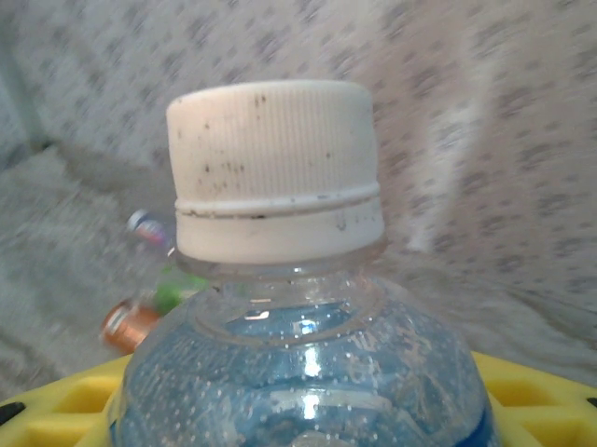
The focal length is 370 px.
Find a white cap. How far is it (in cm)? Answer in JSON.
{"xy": [275, 182], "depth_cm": 7.5}
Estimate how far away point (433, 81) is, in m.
0.489
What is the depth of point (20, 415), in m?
0.060
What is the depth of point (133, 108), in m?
0.696
